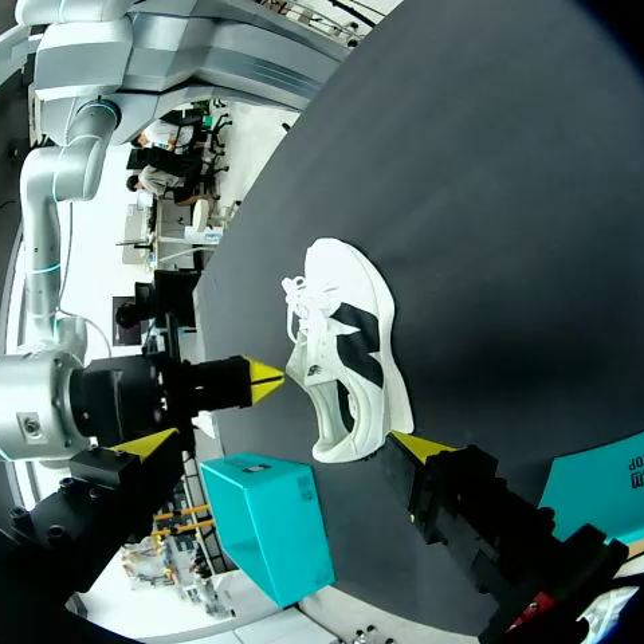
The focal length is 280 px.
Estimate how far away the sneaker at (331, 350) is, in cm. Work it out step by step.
Actual size ≈ 12.0 cm
Edge pixels: (290, 357), (390, 340)
Size in pixels = √((390 - 290)² + (357 - 340)²) = 101 px
Depth = focal length × actual size / size in pixels = 280 × 12.0 / 101 = 33.3 cm
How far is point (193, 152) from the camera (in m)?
3.162
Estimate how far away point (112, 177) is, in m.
3.239
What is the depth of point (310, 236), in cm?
46.9
